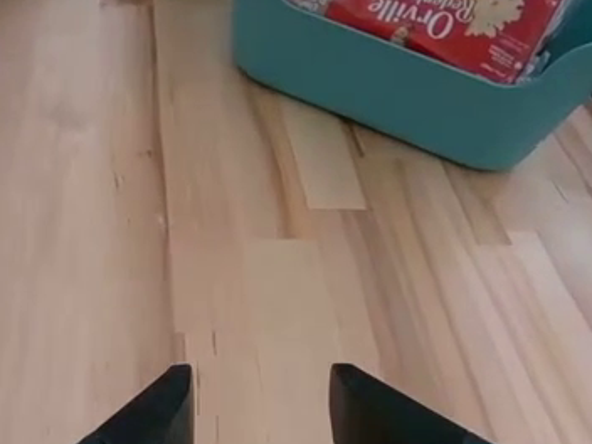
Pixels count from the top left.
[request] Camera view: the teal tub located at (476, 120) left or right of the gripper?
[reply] Should be right.
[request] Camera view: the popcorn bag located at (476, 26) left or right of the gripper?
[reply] Should be right.
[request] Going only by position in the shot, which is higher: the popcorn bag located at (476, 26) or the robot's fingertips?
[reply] The popcorn bag located at (476, 26) is higher in the shot.
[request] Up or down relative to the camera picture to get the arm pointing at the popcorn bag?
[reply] Shift up.
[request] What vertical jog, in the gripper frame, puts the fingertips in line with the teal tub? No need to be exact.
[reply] Go 4 centimetres up.
